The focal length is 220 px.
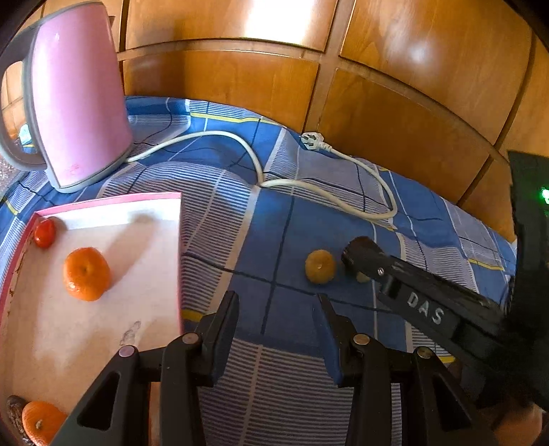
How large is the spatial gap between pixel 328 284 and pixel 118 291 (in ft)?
0.56

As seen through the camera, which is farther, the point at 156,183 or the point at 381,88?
the point at 381,88

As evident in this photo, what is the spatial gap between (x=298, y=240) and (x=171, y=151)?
20.1 cm

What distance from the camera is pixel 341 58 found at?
0.25 m

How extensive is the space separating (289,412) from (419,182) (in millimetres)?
436

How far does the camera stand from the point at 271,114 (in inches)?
13.18

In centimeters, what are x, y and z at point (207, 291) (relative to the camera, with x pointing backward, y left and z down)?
(-15.2, 5.0, 5.0)

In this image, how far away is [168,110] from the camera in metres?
0.31

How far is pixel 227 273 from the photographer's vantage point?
16.6cm

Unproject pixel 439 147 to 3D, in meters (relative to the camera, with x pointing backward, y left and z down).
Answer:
(-0.306, -0.304, -0.147)

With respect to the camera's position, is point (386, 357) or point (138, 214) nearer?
point (386, 357)

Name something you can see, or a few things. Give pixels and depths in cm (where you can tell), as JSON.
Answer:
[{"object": "wooden panel wall", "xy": [401, 97], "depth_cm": 26.9}, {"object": "pink kettle", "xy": [77, 97]}, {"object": "pink tray", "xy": [141, 239], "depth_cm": 16.3}, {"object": "small red fruit", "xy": [45, 232]}]

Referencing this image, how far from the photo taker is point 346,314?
0.16 metres

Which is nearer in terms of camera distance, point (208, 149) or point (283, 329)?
point (283, 329)

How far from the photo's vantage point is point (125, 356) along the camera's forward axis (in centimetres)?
5.7

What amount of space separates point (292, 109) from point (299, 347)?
0.33 metres

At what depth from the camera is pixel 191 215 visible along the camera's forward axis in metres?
0.20

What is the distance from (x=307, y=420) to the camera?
9.8 centimetres
